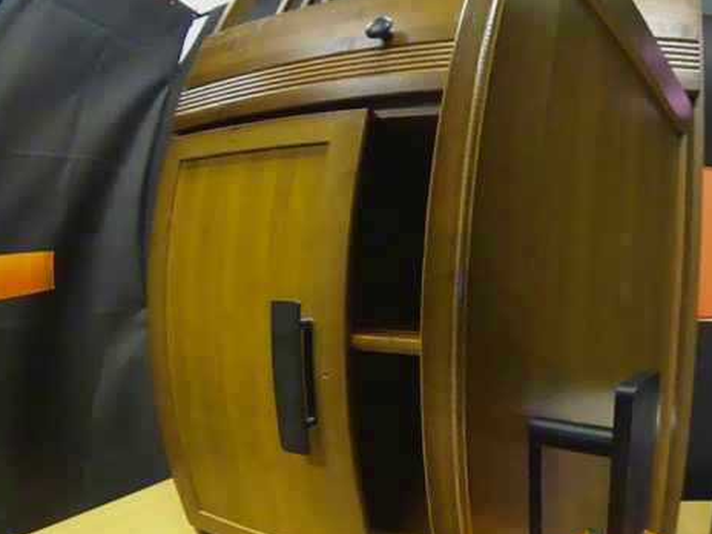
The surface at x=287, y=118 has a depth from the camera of 49.7 centimetres.
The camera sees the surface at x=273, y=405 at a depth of 48.6 centimetres.
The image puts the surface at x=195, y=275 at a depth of 54.4 centimetres.
